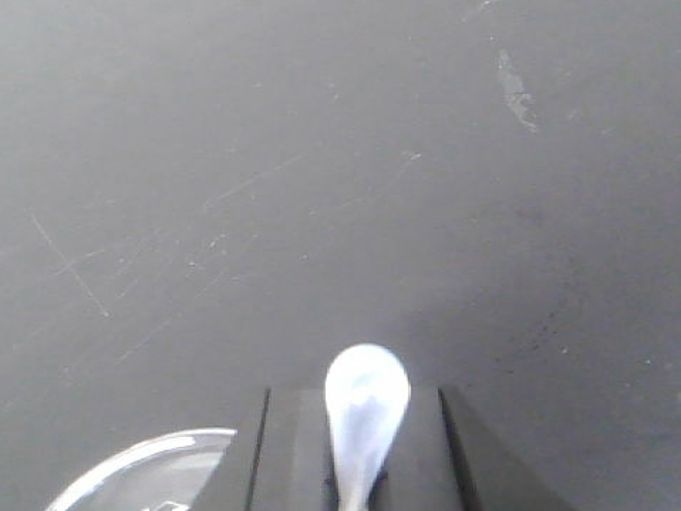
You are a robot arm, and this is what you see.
Prompt: Depth reading at the point at (x=113, y=299)?
A) 15.1 inches
B) 6.8 inches
C) 4.6 inches
D) 10.1 inches
Response: D)

Prompt: Please report the distance between the lens and the point at (x=272, y=148).
A) 20.5 inches
B) 39.0 inches
C) 74.0 inches
D) 10.8 inches
Response: D)

Prompt: The point at (x=117, y=77) — depth?
A) 23.7 inches
B) 46.6 inches
C) 12.1 inches
D) 6.1 inches
Response: C)

Prompt: How far does the point at (x=31, y=30) lie from the point of view of this shot?
A) 13.3 inches
B) 8.4 inches
Response: A)

Prompt: Which is farther from the spot the photo was taken from, the point at (x=317, y=251) or the point at (x=398, y=467)?
A) the point at (x=317, y=251)
B) the point at (x=398, y=467)
Response: A)

Prompt: For this image, determine the depth of the point at (x=36, y=165).
A) 11.6 inches
B) 22.4 inches
Response: A)

